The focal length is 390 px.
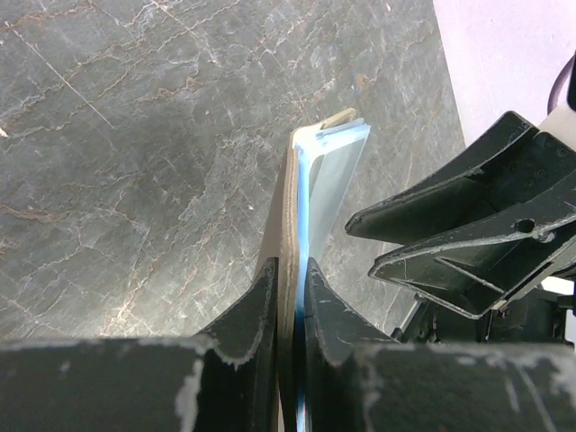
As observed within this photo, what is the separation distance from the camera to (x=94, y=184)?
0.708ft

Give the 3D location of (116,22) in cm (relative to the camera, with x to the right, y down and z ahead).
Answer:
(-10.0, -11.2, 22.7)

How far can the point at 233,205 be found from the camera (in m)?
0.284

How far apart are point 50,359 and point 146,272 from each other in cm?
21.3

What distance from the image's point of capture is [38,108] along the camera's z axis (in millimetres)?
197

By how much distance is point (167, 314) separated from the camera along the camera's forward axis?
0.244m

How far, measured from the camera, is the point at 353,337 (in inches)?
2.97

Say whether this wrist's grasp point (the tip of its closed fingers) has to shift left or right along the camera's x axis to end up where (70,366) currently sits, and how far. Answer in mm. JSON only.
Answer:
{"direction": "left", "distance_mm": 20}

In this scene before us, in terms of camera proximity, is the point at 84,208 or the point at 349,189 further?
the point at 349,189

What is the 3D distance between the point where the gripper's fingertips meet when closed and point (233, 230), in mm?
141

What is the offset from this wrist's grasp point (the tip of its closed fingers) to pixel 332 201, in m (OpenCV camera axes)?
(0.018, -0.025, 0.018)

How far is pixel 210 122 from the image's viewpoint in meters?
0.272

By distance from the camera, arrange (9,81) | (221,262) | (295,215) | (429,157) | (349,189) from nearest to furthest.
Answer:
(295,215) < (9,81) < (221,262) < (349,189) < (429,157)

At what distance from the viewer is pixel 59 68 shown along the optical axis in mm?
205

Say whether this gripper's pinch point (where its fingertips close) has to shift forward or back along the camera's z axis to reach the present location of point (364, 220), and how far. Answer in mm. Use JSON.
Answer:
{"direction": "forward", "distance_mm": 75}

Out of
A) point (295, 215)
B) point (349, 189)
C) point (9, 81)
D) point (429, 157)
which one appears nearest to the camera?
point (295, 215)

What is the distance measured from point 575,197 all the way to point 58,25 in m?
0.277

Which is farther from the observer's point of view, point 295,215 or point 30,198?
point 30,198

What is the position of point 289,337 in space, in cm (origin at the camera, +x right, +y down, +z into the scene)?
(0.0, 3.0, 9.4)

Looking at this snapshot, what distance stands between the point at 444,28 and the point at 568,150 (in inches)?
18.50

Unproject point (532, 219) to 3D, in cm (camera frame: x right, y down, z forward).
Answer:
(12.1, 0.2, 18.9)

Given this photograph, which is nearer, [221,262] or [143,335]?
[143,335]

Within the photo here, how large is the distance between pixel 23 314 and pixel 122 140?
0.104 metres

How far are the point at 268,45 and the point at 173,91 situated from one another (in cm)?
10.4

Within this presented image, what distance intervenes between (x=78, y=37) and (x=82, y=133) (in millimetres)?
52

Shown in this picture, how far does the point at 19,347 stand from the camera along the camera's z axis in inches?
1.38

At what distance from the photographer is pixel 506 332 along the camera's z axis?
414mm
